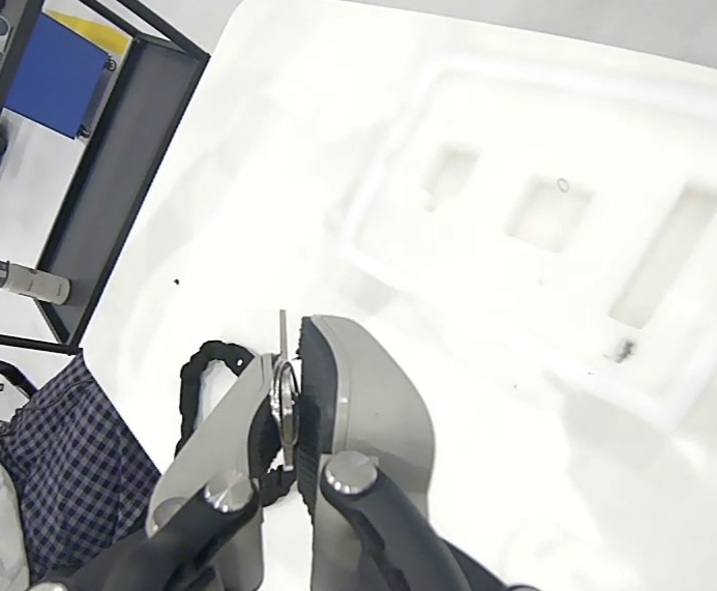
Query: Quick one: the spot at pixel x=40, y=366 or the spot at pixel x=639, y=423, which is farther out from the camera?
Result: the spot at pixel x=40, y=366
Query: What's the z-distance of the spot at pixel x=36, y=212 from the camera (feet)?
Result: 7.3 feet
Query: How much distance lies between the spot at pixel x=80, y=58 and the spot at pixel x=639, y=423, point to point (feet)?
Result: 7.2 feet
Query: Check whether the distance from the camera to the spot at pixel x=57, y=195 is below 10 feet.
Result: yes
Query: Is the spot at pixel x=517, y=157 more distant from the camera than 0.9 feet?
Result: yes
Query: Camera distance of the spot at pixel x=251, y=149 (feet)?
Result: 2.0 feet
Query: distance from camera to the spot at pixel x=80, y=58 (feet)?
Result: 6.1 feet
